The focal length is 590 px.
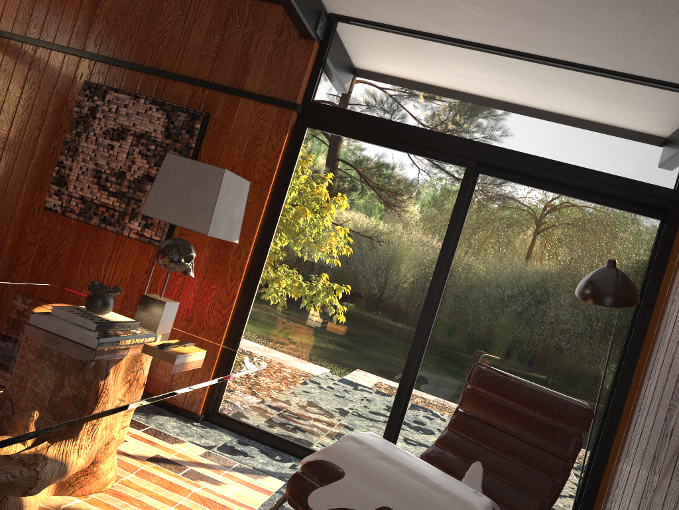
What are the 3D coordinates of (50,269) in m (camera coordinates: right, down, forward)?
(-1.86, 0.10, 3.78)

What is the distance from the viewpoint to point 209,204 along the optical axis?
2335 millimetres

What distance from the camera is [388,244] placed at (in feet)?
11.1

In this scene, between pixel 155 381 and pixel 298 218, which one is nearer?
pixel 155 381

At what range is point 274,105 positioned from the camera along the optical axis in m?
3.52

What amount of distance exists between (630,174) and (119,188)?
296 cm

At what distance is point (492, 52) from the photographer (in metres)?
3.35

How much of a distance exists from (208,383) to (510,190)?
2.09m

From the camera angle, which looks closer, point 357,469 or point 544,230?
point 357,469

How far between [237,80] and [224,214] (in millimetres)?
1493

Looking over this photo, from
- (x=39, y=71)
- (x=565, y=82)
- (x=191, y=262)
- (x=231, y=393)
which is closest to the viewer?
(x=191, y=262)

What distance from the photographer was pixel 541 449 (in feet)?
8.29

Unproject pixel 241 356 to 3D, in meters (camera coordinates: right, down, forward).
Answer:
(-0.42, 0.44, 2.52)

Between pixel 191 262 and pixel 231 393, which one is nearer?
pixel 191 262

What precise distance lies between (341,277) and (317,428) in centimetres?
88

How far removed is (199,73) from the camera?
3665mm

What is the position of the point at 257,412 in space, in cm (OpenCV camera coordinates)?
(-49, 93, 348)

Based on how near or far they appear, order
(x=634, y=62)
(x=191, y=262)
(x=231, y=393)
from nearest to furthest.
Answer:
(x=191, y=262) < (x=634, y=62) < (x=231, y=393)

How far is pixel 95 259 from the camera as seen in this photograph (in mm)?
3719

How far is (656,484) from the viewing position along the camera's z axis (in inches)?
91.3

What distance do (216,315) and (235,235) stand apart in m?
1.07

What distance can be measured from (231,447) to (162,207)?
152 cm

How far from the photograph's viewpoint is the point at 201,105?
3643 mm
